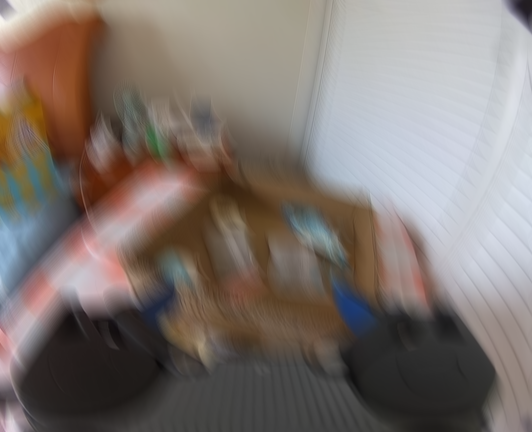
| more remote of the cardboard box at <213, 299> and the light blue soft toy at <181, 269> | light blue soft toy |
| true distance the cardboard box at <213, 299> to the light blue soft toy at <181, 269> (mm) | 65 |
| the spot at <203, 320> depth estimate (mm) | 229 |
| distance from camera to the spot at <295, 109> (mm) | 923 |
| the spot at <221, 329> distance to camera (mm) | 230 |
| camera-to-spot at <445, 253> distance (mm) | 307 |
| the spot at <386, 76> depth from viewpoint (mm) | 461 |
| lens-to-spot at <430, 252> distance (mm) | 342 |
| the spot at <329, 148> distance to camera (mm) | 822 |
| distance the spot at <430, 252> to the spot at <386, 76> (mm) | 428 |
